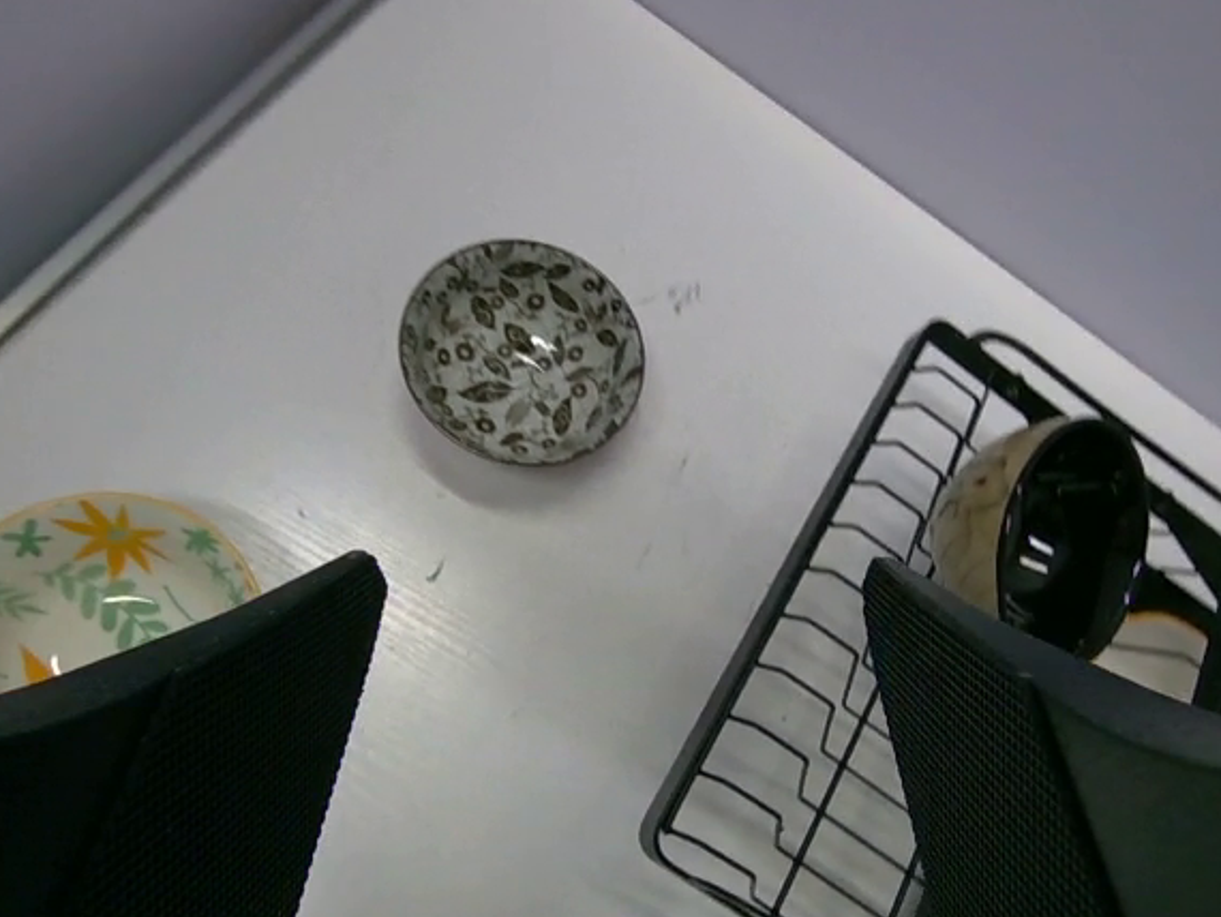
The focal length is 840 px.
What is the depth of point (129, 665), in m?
0.092
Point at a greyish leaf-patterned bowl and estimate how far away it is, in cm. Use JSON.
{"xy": [519, 343], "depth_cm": 44.8}
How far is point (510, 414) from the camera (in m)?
0.438
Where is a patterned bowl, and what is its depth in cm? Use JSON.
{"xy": [91, 575], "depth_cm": 35.3}
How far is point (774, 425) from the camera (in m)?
0.494
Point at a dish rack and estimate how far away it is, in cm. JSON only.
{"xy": [776, 810], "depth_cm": 42.9}
